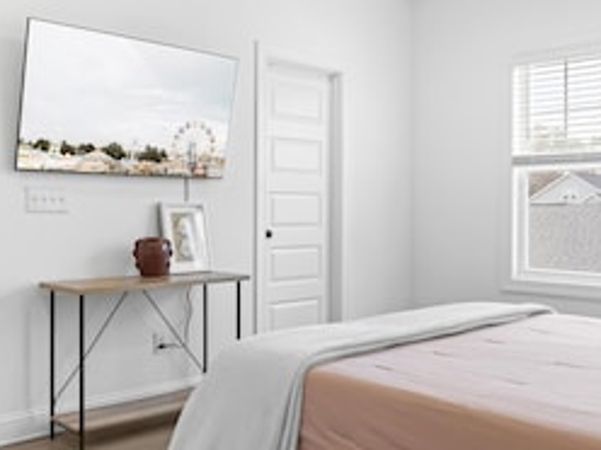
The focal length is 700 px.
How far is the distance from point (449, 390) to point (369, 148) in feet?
12.0

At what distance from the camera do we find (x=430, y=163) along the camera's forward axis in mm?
5531

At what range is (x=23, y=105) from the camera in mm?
3355

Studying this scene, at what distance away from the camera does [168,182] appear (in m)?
4.07

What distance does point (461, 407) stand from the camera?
5.60ft

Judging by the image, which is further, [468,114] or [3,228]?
[468,114]

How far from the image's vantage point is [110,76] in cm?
369

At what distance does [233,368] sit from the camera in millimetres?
2195

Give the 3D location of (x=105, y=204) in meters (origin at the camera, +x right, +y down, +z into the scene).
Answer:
(-1.07, -0.12, 3.79)

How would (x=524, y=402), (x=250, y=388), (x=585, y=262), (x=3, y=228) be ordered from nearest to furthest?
(x=524, y=402)
(x=250, y=388)
(x=3, y=228)
(x=585, y=262)

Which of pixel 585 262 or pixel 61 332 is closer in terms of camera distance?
pixel 61 332

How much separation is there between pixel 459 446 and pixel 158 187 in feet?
9.05

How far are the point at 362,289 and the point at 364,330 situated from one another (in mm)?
2832

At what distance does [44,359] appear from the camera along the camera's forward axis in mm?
3532

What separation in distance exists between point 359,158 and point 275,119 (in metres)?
0.80

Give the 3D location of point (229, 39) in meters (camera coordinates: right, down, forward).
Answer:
(-0.45, -1.16, 4.34)

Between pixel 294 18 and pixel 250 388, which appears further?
pixel 294 18

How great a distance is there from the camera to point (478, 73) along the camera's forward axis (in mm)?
5211

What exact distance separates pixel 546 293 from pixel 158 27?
10.2 ft

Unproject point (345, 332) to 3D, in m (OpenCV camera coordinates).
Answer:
(0.15, 0.37, 2.41)

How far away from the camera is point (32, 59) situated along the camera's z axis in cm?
336

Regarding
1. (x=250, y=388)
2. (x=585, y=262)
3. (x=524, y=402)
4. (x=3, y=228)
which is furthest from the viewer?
(x=585, y=262)

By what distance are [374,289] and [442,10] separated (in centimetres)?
222
